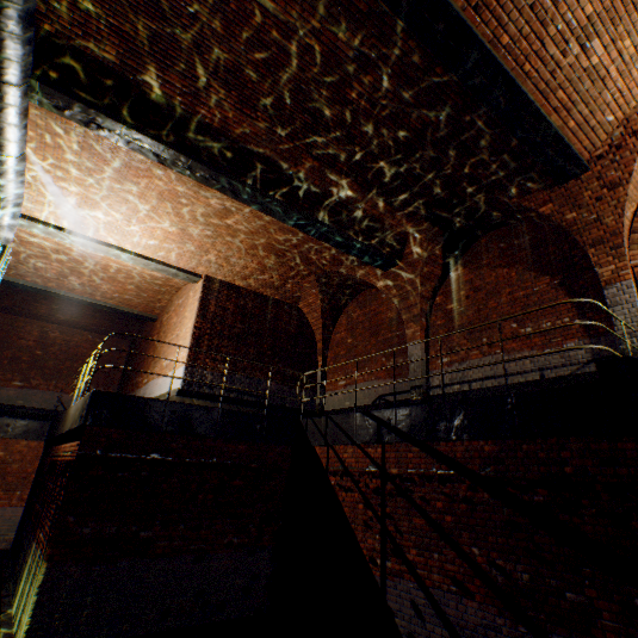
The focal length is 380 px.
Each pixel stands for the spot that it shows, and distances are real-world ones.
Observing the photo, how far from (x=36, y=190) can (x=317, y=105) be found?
7.44 m

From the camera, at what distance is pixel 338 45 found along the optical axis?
224 inches

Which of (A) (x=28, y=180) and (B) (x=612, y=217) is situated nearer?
(B) (x=612, y=217)

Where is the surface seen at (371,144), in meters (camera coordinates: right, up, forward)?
(1.08, 3.52, 7.53)

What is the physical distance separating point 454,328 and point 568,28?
6.56 meters

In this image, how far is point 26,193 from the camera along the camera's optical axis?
966 centimetres

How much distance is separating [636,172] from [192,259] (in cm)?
1119

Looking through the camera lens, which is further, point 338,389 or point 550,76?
point 338,389

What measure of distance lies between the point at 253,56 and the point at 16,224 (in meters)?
7.77

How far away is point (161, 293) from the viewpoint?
49.7ft

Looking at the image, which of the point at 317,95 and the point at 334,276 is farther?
the point at 334,276

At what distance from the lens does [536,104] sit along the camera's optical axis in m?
5.93

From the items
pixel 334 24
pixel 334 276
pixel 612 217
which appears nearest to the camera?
pixel 334 24

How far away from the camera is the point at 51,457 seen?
1181cm

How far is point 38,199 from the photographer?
387 inches

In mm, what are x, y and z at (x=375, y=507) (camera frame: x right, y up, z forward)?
(1151, -3771, 7749)

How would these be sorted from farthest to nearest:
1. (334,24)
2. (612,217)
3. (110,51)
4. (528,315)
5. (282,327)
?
(282,327) > (528,315) > (612,217) > (110,51) > (334,24)

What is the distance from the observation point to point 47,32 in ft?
19.3

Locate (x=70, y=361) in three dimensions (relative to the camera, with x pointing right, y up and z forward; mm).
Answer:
(-11505, -1966, 18507)

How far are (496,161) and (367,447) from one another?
21.4ft

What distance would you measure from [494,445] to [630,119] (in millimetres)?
6096

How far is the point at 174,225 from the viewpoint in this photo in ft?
35.2

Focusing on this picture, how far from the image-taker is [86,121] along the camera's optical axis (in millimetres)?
7016
